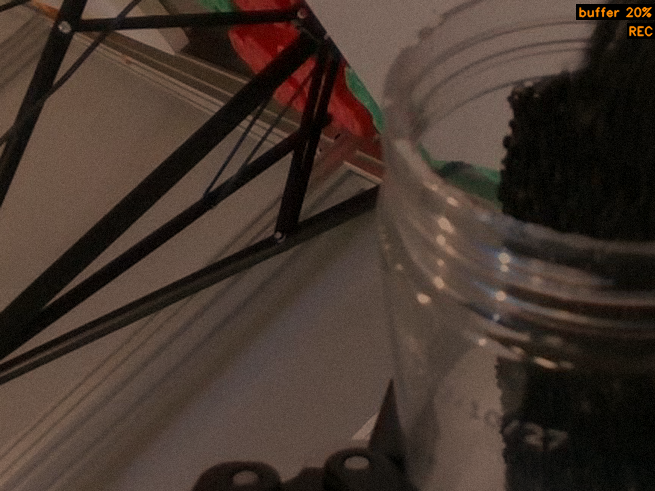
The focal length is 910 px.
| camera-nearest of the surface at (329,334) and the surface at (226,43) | The surface at (329,334) |
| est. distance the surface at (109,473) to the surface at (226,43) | 30 in |
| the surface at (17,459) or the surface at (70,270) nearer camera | The surface at (70,270) |
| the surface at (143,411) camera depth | 39 in |
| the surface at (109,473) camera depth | 38 in |
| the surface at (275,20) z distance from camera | 32 in |
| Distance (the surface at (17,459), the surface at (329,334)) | 14 in |
